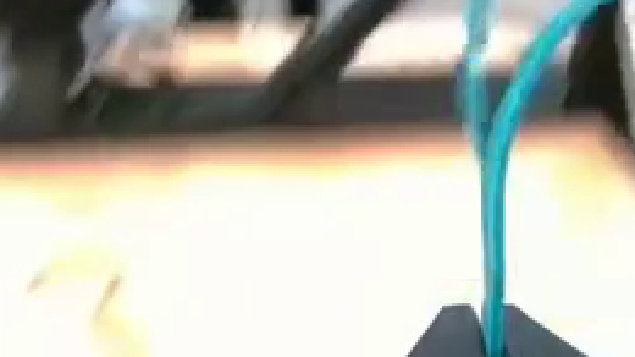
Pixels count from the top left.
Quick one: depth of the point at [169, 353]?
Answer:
The point at [169, 353] sits about 36.0 centimeters away.
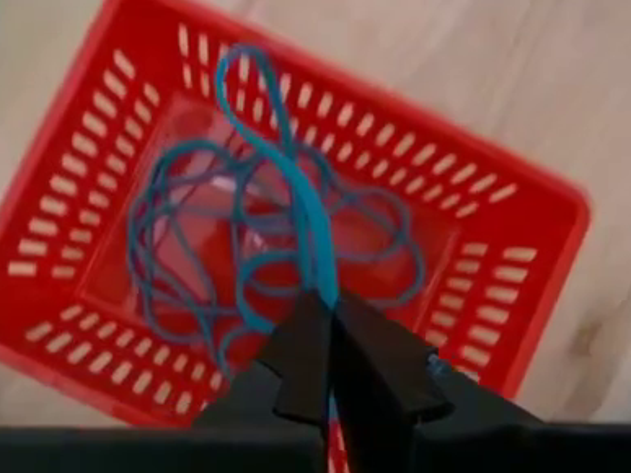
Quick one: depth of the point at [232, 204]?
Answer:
The point at [232, 204] sits about 19.9 centimeters away.
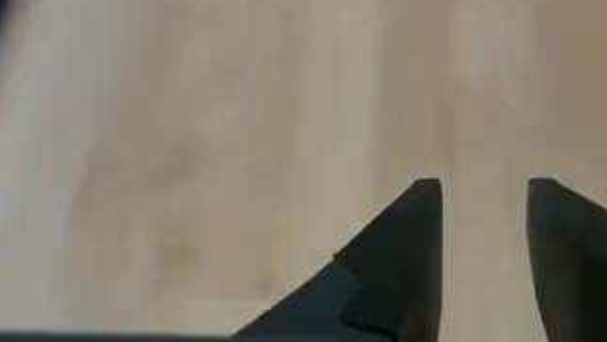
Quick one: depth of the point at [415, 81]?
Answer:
The point at [415, 81] sits about 34.0 centimeters away.
